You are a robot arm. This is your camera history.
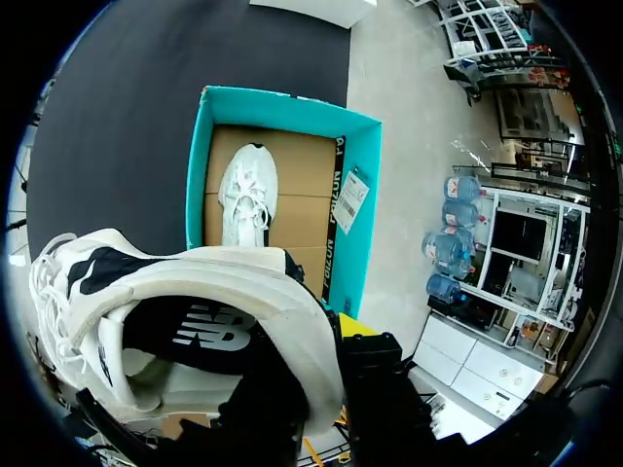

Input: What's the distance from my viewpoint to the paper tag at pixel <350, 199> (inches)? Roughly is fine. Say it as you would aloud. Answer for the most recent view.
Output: fifteen inches
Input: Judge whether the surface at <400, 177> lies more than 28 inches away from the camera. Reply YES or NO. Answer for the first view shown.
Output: YES
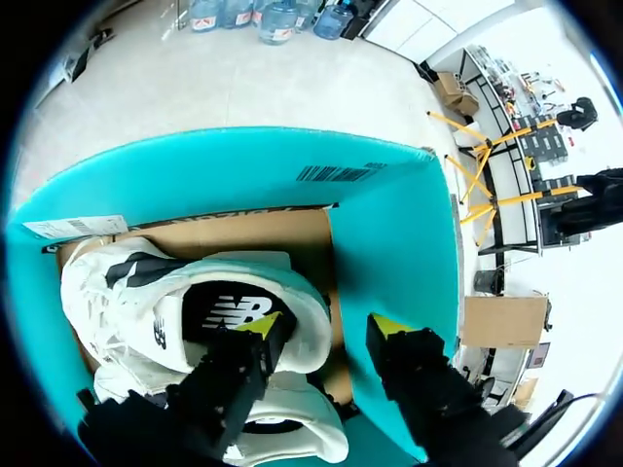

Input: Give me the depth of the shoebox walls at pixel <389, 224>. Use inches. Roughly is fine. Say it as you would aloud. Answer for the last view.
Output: five inches
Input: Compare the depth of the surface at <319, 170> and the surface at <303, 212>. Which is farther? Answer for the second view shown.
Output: the surface at <303, 212>
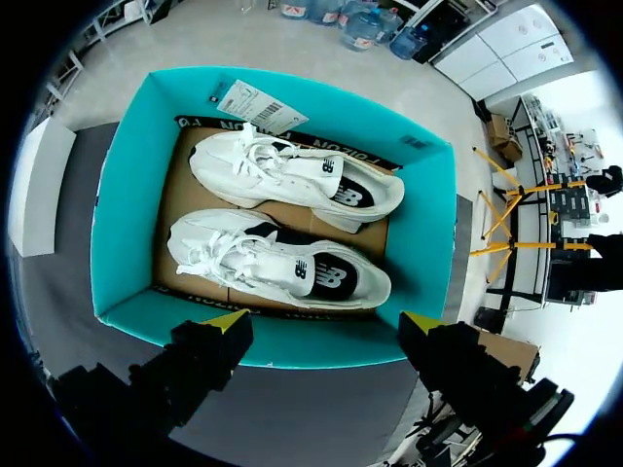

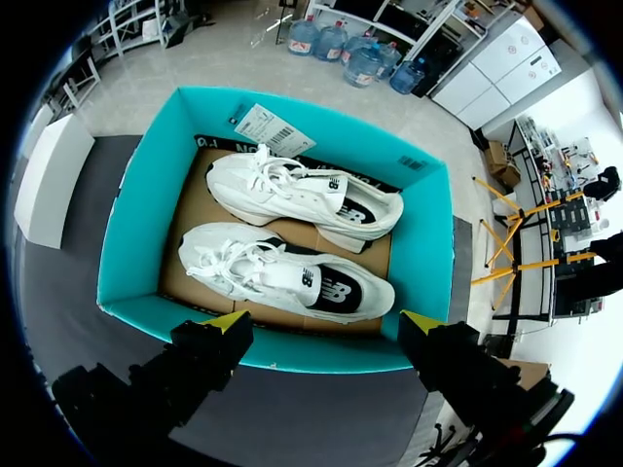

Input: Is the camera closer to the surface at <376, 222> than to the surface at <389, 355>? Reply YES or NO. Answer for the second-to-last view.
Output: NO
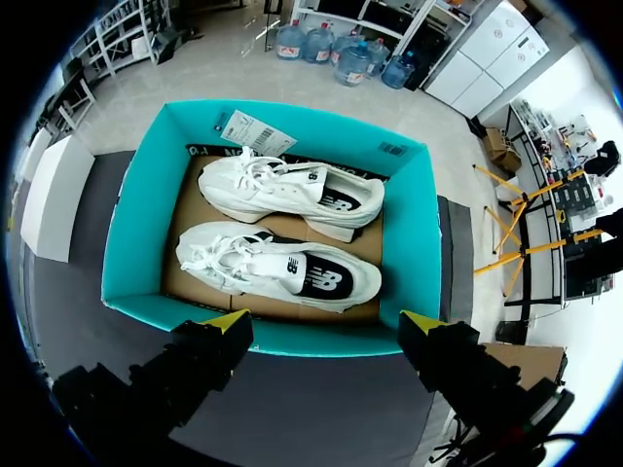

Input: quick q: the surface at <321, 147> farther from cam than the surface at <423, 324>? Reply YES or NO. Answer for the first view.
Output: NO
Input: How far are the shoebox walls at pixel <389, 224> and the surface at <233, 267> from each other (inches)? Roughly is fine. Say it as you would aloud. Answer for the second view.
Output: four inches
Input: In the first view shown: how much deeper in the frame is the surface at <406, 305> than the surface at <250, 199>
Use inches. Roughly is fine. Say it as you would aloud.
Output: sixty-nine inches
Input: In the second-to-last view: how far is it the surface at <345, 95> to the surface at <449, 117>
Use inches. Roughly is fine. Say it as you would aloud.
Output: fifty-nine inches
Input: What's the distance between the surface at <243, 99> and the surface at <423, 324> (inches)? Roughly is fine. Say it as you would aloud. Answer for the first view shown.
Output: one hundred sixteen inches
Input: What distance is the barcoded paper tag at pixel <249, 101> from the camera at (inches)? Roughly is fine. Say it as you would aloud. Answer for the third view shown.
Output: eight inches
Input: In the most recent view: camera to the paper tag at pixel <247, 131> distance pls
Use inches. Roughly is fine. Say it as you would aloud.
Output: ten inches
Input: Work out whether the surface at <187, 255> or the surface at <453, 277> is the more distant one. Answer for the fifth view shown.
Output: the surface at <453, 277>
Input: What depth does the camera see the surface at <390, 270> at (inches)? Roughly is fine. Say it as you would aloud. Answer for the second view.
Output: five inches
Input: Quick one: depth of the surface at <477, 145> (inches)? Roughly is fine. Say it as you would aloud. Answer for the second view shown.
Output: sixty inches
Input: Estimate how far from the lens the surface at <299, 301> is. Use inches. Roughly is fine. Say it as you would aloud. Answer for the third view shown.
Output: eight inches
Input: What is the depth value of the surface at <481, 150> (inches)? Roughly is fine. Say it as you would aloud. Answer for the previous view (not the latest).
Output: seventy-nine inches
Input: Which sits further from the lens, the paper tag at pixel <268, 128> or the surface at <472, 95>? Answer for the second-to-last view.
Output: the surface at <472, 95>
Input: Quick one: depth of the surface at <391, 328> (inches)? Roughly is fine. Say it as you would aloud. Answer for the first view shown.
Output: seventy-nine inches
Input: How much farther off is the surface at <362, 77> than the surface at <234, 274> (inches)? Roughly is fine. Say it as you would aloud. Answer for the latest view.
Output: forty-eight inches
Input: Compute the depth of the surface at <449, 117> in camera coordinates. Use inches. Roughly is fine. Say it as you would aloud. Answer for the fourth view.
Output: seventy-four inches
